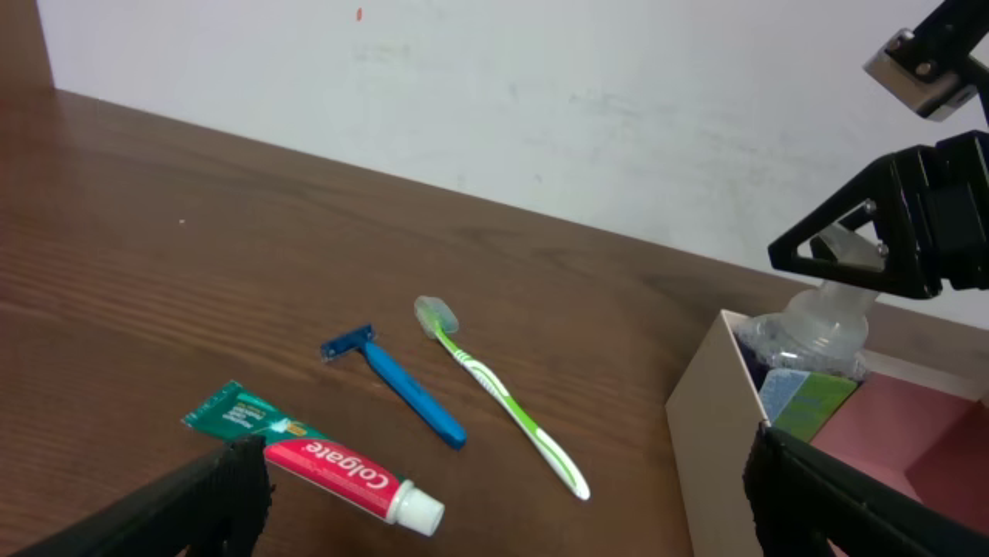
> If the image were rotated by 180 degrees, would the soap bottle at column 808, row 339 lie to the left or right of the green toothbrush at column 438, row 319?
left
> In the camera image, if the gripper moves a little to the right, is it moving toward or away from the soap bottle at column 808, row 339?
toward
> If you stuck a marker halfway between the toothpaste tube at column 235, row 415 and the green toothbrush at column 438, row 319, which side of the marker would the green toothbrush at column 438, row 319 be on, left or right?
right
